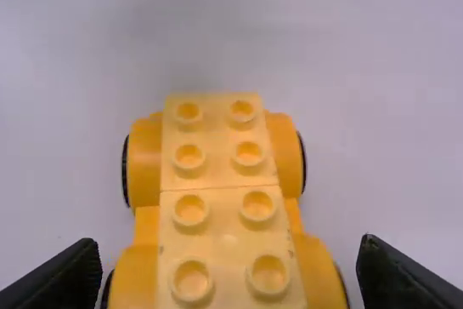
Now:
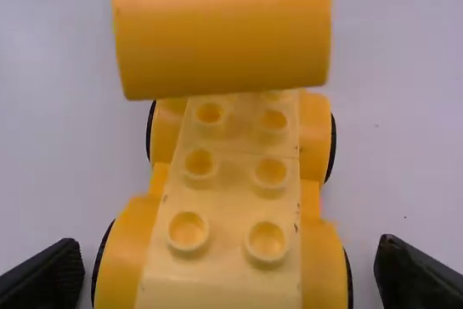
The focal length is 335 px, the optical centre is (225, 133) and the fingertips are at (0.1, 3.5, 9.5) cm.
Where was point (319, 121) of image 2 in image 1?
[288, 141]
